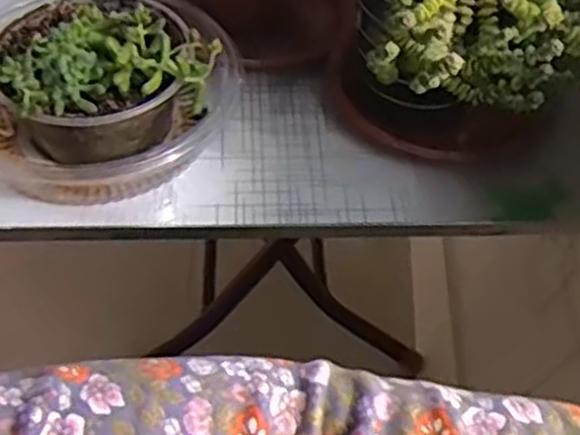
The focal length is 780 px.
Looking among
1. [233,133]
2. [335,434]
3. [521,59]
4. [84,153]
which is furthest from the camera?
[233,133]

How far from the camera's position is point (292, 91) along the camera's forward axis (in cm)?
74.1

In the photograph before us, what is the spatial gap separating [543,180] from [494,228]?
2.84 inches

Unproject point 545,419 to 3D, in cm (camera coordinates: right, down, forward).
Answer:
(8.6, 6.8, 26.6)

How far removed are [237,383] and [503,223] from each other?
0.450 meters

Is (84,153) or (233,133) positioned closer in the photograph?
(84,153)

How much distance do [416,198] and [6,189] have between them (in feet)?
1.128

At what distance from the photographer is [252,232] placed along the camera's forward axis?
2.095ft

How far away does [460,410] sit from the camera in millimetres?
262

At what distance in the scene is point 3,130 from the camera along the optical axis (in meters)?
0.680

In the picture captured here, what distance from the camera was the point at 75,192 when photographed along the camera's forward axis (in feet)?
2.091

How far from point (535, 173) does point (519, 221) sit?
2.50 inches

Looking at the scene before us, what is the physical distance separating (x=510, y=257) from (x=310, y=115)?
12.66 inches

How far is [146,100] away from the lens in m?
0.613

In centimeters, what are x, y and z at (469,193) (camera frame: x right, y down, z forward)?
(15.4, -2.1, 67.3)

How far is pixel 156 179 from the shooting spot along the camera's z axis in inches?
25.57

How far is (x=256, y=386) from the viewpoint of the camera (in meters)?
0.257

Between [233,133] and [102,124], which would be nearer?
[102,124]

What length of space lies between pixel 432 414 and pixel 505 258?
0.670 meters

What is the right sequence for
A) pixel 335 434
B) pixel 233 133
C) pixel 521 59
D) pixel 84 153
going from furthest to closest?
pixel 233 133, pixel 84 153, pixel 521 59, pixel 335 434

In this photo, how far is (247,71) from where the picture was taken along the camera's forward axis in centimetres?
73.2

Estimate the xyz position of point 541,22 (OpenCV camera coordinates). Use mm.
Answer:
(175, -136, 541)

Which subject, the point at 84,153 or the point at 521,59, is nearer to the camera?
the point at 521,59
